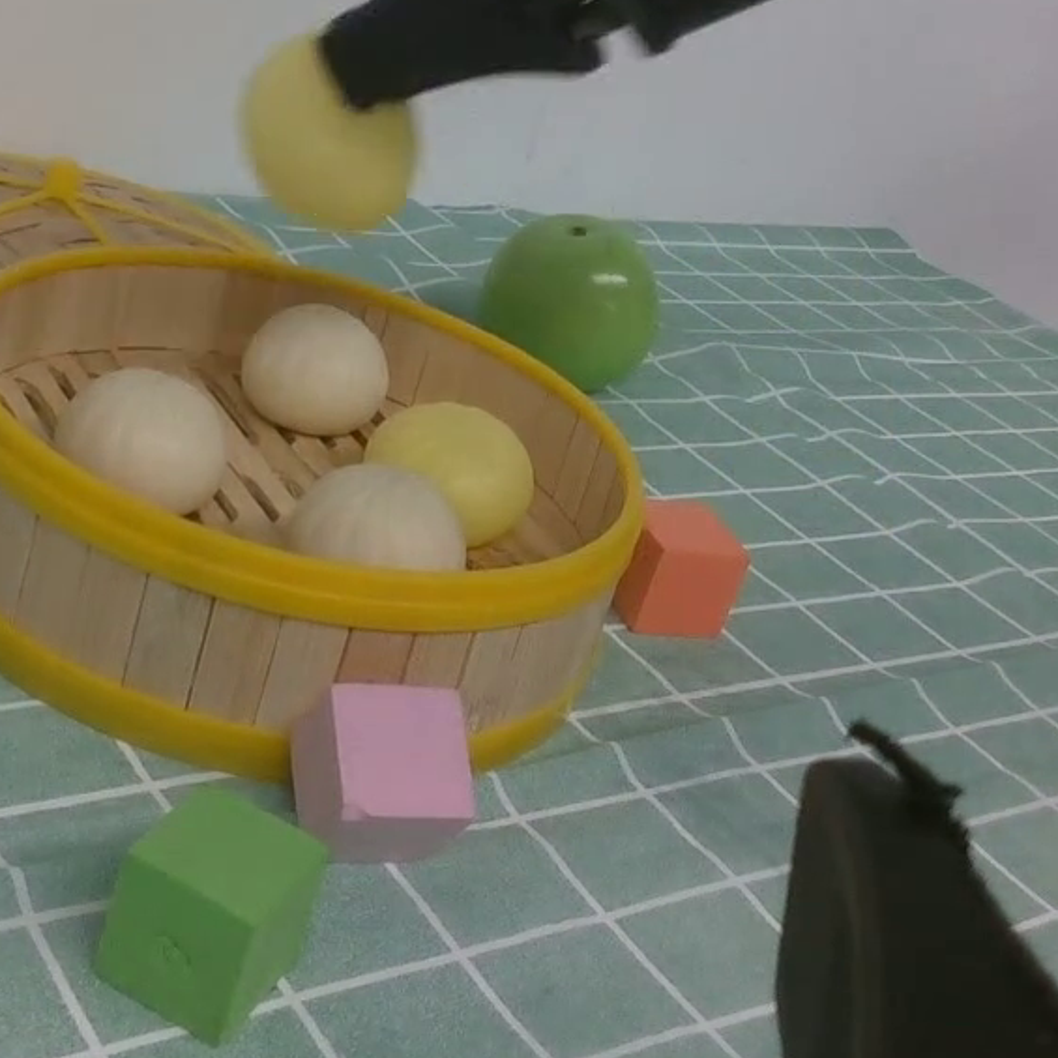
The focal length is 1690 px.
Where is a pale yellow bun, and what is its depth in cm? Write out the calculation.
Position in the image: (328, 156)
Edges: (248, 86), (406, 199)
Apparent size = √((406 − 248)² + (199 − 86)²) = 194 px
Real size ≈ 6.0 cm
Distance = focal length × real size / apparent size = 1690 × 6.0 / 194 = 52.3 cm
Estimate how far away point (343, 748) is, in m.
0.406
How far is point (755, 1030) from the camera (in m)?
0.401
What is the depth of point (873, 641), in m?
0.602
